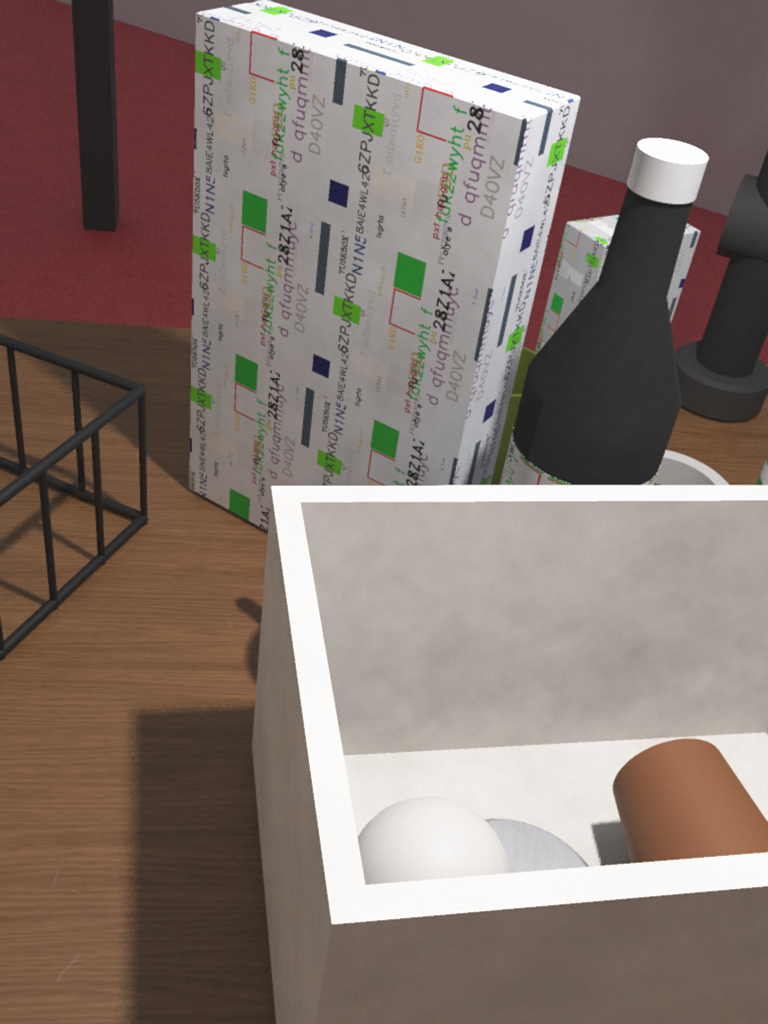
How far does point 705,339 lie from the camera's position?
0.868m

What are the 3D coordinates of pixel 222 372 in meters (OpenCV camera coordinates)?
(-0.098, -0.085, 0.638)

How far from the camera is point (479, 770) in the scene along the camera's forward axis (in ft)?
1.801

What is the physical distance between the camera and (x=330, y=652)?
1.627 ft

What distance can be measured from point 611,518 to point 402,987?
0.753 ft

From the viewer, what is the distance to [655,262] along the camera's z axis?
0.458 metres

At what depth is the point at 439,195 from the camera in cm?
49.8

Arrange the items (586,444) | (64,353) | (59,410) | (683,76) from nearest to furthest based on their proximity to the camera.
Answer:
(586,444)
(59,410)
(64,353)
(683,76)

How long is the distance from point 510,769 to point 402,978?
0.244 metres

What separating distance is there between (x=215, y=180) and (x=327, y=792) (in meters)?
0.371

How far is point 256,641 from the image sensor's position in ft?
2.002

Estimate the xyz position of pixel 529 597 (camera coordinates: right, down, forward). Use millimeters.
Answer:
(68, 40, 495)

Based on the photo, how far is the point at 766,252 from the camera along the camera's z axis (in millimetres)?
794

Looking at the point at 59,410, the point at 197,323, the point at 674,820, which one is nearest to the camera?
the point at 674,820

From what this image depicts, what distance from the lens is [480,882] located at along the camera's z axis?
306 millimetres

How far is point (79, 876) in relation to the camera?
18.90 inches

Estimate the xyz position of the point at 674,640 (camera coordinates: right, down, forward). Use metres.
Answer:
(0.147, 0.065, 0.532)

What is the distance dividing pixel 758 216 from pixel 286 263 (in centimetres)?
40.4

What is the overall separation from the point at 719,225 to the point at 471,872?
3.249m

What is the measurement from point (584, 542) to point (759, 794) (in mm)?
192

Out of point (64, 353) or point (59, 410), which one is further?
point (64, 353)

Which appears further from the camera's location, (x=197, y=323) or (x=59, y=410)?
(x=59, y=410)

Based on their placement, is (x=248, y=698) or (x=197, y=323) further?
(x=197, y=323)
